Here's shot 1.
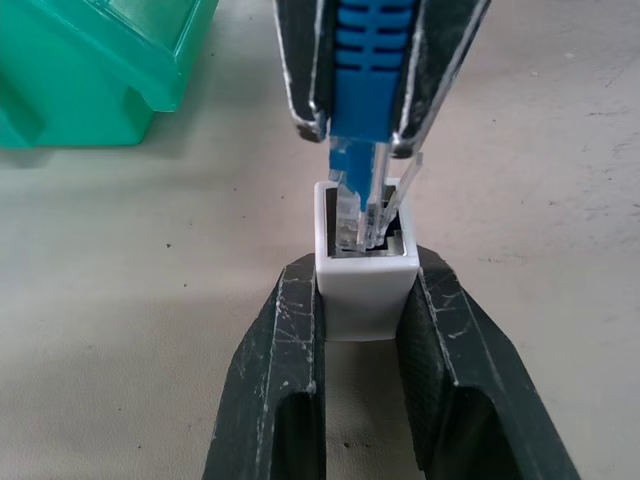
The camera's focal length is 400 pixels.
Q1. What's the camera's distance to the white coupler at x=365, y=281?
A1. 75 millimeters.

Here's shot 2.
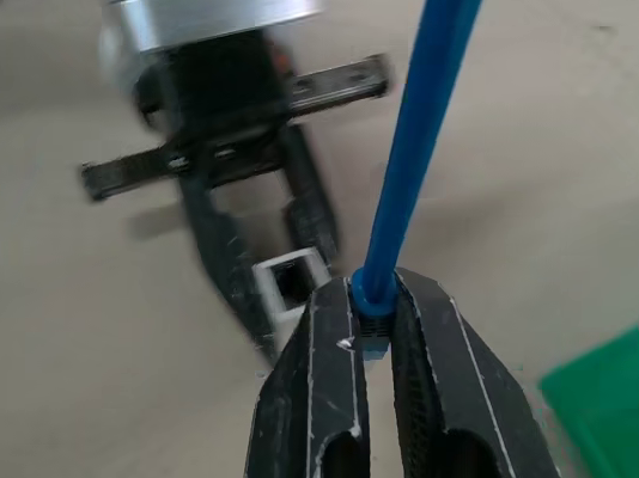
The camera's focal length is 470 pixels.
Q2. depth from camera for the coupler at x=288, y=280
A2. 146 millimeters.

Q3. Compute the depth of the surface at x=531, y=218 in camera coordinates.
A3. 186 millimeters.

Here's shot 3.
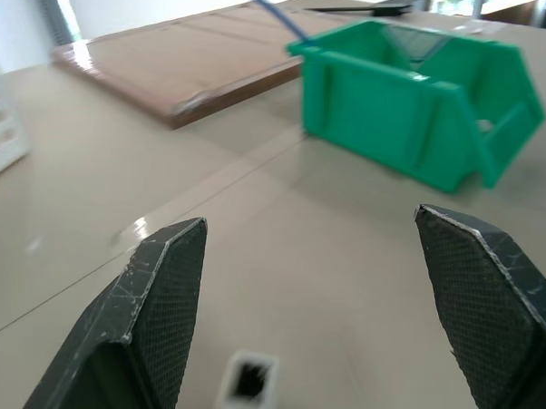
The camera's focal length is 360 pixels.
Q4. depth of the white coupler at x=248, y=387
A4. 121 millimeters.

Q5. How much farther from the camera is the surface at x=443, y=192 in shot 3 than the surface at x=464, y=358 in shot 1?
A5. 184 millimeters.

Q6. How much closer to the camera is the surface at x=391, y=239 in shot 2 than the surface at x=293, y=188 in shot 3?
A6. 182 millimeters.

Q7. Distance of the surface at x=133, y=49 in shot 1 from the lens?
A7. 105 millimeters.

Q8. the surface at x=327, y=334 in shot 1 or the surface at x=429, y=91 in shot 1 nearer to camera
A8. The surface at x=429, y=91 in shot 1.

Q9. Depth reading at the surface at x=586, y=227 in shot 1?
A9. 104 millimeters.

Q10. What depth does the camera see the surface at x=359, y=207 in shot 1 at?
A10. 66 millimeters.

